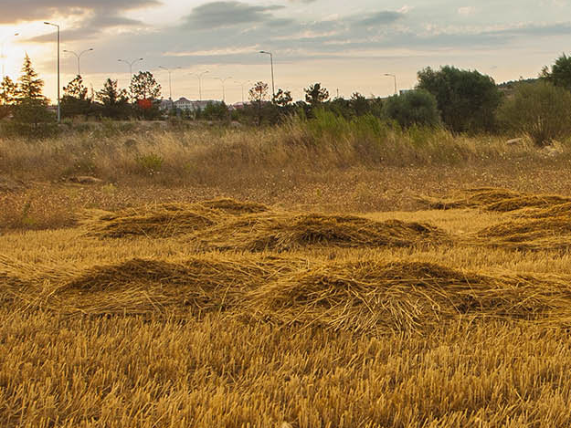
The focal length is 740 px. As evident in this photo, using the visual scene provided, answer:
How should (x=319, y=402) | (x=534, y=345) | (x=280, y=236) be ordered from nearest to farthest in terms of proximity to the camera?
(x=319, y=402) < (x=534, y=345) < (x=280, y=236)

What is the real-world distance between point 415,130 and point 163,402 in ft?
70.5

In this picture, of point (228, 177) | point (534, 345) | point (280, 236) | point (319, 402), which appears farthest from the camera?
point (228, 177)

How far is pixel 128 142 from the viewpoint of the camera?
2604cm

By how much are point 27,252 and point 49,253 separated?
0.27 m

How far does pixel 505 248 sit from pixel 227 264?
3.30m

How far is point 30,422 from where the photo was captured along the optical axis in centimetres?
404

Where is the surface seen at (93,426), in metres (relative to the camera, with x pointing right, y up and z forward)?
(-0.80, -0.94, 3.86)

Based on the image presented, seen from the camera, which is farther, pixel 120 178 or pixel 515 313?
pixel 120 178

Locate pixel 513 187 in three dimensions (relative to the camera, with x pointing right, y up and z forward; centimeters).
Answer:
(515, 55, 1588)

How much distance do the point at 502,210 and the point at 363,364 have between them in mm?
8119

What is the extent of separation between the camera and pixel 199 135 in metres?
25.0

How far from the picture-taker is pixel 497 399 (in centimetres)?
392

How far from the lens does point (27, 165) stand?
71.7ft

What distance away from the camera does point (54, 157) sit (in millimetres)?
22520

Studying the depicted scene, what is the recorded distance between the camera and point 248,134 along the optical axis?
79.8ft

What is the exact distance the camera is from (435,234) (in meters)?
9.27

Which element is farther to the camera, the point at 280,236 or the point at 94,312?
the point at 280,236

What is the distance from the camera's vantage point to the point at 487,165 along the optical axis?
21372 millimetres

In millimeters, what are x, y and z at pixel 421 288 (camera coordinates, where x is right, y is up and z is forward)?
(1138, -596, 5988)

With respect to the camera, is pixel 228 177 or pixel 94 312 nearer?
pixel 94 312

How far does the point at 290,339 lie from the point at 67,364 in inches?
51.5

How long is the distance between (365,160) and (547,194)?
361 inches
